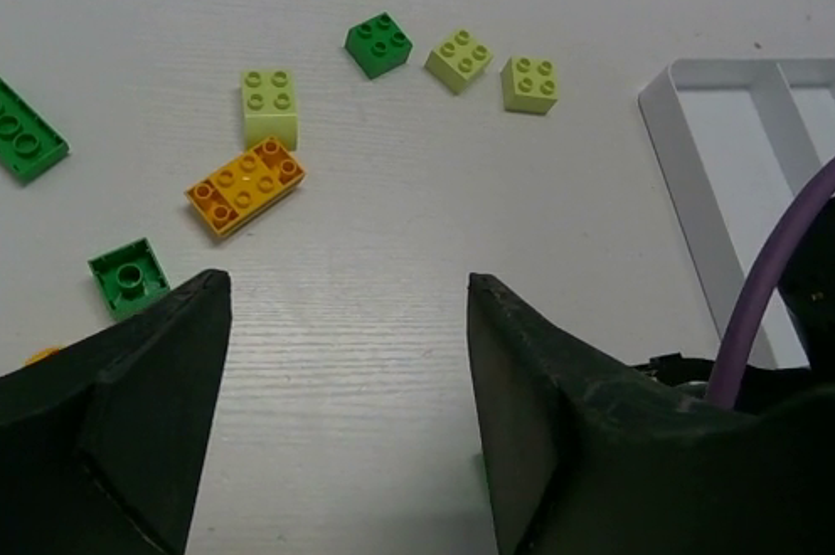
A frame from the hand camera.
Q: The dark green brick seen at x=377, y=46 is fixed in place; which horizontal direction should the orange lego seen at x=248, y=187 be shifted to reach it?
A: Right.
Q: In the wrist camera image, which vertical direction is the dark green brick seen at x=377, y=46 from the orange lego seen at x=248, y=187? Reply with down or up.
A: Up.
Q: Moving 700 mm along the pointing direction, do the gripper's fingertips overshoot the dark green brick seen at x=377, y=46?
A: Yes.
